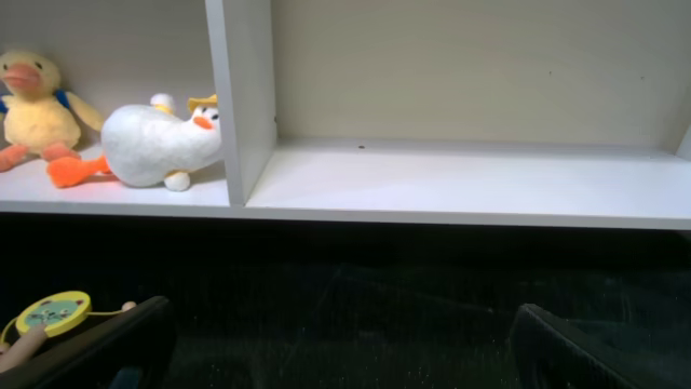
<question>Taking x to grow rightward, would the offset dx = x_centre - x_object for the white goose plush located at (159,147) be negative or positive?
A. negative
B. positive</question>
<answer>B.</answer>
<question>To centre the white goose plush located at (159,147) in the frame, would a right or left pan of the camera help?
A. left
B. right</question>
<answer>A.</answer>
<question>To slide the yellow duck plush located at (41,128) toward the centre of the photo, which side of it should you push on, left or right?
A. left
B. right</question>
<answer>A.</answer>
